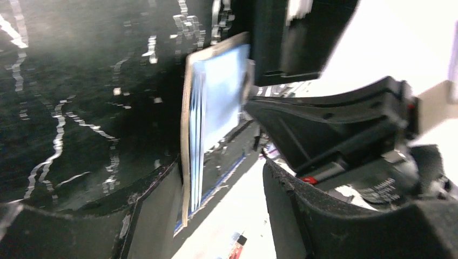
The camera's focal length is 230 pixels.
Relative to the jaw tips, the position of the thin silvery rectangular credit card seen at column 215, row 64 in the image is higher.
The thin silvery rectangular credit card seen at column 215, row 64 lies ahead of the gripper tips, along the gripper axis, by 83 mm.
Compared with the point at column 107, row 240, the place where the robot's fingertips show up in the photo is higher.
